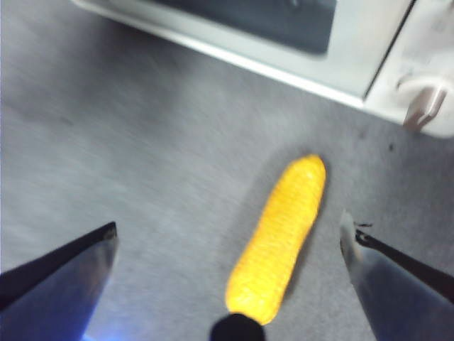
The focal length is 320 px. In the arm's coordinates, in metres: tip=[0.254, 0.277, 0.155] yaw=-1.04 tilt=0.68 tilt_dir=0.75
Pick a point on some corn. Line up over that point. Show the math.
Corn: at (260, 275)
Going straight down, the gripper lands at: (255, 246)
Gap right in the picture ≈ 0.004 m
Gap up in the picture ≈ -0.020 m
Picture right, in the arm's axes = (cos(yaw), sin(yaw)) = (cos(-1.04), sin(-1.04)) = (0.506, -0.862)
Picture up, in the arm's axes = (-sin(yaw), cos(yaw)) = (0.862, 0.506)
Move = gap right × picture right + gap up × picture up = 0.004 × (0.506, -0.862) + (-0.020) × (0.862, 0.506) = (-0.015, -0.014) m
Target = tip + move = (0.254, 0.277) + (-0.015, -0.014) = (0.239, 0.263) m
Length of the move = √((-0.015)² + (-0.014)²) = 0.021 m
Lined up already (within 0.02 m)? 0.021 ≥ 0.02, so no
